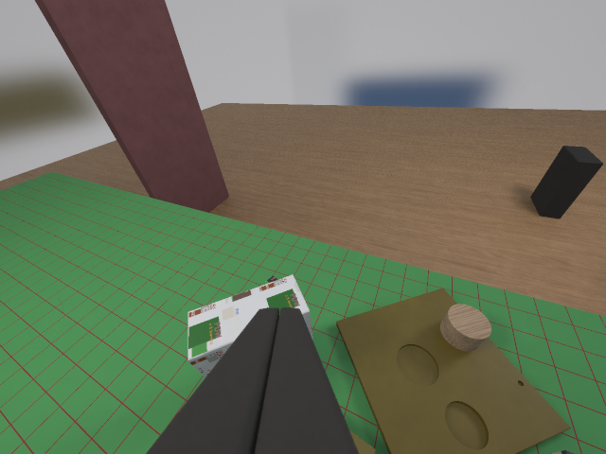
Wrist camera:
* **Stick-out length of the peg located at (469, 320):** 31 mm
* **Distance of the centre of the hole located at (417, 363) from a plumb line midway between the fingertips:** 133 mm
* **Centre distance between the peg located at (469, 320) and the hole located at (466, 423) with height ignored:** 93 mm
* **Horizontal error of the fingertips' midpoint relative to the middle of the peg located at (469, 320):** 203 mm
